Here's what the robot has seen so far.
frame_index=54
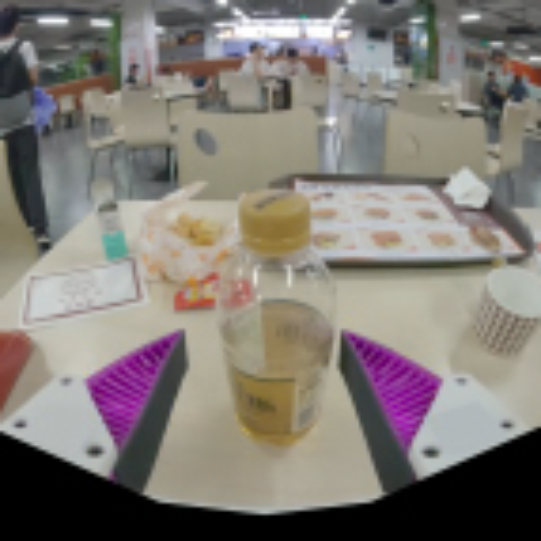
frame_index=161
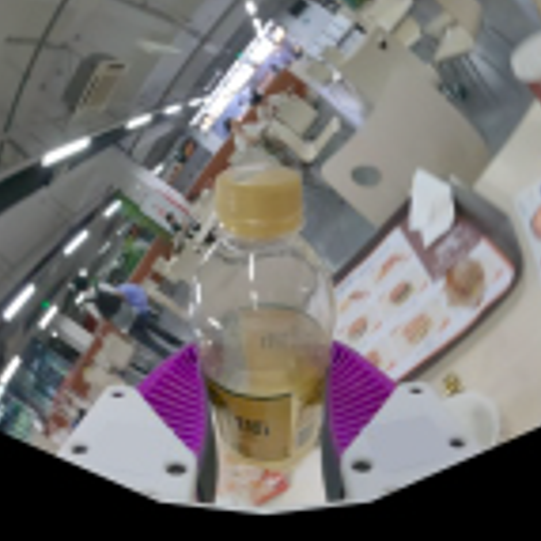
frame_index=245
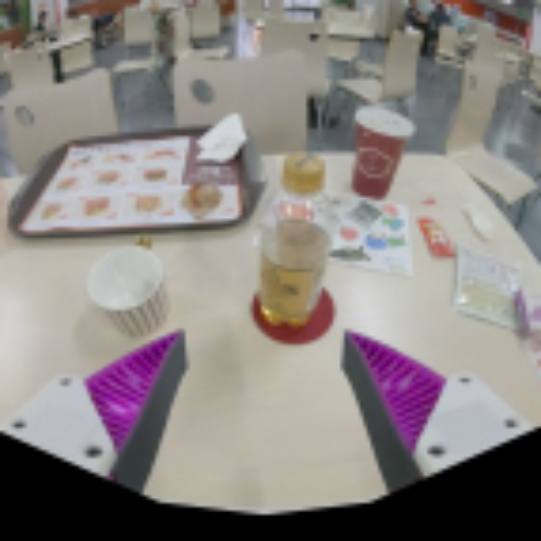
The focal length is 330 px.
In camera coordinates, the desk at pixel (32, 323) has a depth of 31.2 centimeters.
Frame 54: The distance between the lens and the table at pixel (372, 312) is 33.2 centimeters.
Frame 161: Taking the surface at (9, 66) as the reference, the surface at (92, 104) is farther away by 138.3 centimeters.
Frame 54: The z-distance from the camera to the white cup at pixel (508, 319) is 23.8 centimeters.
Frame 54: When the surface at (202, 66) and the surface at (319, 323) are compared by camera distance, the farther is the surface at (202, 66).
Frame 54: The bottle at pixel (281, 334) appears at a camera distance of 14.5 centimeters.
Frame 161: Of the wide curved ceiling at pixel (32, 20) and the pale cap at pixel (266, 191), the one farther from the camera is the wide curved ceiling.
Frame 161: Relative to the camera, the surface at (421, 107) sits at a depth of 60.4 centimeters.
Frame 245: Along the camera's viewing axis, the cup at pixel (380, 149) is 41.9 centimeters out.
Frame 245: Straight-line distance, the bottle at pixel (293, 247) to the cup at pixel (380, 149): 26.9 centimeters.
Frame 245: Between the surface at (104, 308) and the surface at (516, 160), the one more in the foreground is the surface at (104, 308).
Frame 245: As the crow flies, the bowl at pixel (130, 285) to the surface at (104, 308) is 5.9 centimeters.
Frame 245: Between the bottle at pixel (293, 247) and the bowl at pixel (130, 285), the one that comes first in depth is the bottle.
